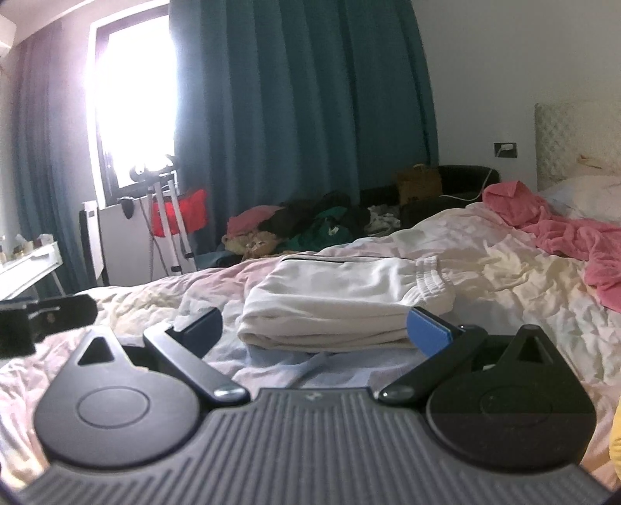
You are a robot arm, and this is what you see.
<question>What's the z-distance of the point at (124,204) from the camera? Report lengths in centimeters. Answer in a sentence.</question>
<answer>The camera sees the point at (124,204) at a depth of 154.3 centimeters.</answer>
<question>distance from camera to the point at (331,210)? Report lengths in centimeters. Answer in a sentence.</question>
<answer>Measured from the camera, the point at (331,210) is 139.6 centimeters away.</answer>
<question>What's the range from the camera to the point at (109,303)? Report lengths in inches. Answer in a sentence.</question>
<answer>The point at (109,303) is at a depth of 23.1 inches.</answer>
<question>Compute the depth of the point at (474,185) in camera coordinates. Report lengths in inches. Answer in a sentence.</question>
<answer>Measured from the camera, the point at (474,185) is 55.7 inches away.</answer>
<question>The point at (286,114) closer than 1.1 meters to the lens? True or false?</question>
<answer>false</answer>
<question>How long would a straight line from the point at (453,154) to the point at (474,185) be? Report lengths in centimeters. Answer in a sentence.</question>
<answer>From the point at (453,154) to the point at (474,185) it is 25.2 centimeters.</answer>
